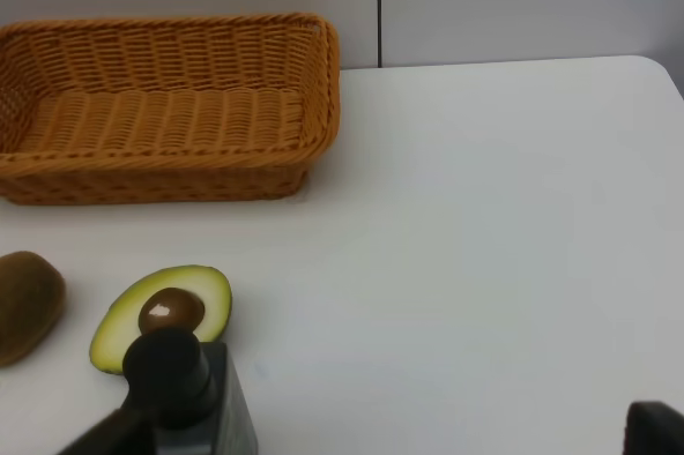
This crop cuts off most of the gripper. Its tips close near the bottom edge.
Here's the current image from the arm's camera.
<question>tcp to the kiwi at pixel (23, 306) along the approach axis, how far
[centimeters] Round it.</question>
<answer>approx. 31 cm</answer>
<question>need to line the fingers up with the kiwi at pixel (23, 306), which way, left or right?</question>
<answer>left</answer>
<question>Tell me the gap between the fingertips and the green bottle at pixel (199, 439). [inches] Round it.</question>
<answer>approx. 8 in</answer>
